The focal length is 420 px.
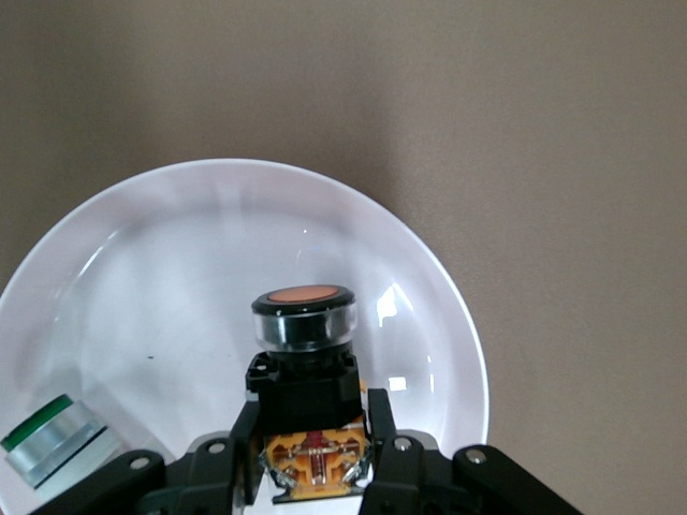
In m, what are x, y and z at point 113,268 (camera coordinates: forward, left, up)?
(0.159, 0.090, -0.004)

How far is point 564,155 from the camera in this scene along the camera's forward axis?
6.53 inches

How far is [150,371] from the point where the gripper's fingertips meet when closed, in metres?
0.069

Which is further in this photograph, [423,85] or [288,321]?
[423,85]

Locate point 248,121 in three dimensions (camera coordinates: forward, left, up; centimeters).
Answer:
(16.2, 3.8, 5.4)

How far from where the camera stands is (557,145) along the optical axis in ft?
0.543

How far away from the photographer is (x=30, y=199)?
162 millimetres

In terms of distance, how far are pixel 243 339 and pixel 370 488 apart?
89 mm

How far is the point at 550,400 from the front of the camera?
0.575 feet

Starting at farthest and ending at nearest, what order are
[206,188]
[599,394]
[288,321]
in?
[599,394]
[206,188]
[288,321]

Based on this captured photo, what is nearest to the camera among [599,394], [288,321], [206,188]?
[288,321]

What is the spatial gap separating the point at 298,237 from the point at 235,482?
3.43 inches

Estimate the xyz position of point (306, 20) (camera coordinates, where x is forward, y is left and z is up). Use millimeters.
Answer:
(159, 15, 92)

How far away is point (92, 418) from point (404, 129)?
0.527ft

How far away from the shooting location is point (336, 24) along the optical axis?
15.9 centimetres

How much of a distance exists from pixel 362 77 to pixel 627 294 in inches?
5.54

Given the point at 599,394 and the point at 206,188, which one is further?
the point at 599,394

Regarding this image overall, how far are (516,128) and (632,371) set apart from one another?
114 mm

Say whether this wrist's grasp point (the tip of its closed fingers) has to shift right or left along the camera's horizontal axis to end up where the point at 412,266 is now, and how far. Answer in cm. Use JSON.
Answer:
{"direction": "right", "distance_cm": 3.6}

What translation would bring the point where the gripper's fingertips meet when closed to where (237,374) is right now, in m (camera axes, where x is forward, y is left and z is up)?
(0.001, 0.032, 0.014)

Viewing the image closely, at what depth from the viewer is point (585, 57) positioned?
163 millimetres

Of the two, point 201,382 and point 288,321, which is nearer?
point 288,321

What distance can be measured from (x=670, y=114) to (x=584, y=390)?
11.8cm

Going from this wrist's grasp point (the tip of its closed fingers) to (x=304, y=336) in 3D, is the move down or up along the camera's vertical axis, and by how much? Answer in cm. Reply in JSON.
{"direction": "up", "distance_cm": 3.7}

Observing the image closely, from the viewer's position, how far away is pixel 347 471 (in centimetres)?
12.7

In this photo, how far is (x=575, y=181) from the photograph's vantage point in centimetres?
16.7

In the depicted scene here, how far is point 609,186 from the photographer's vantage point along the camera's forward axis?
0.167 m
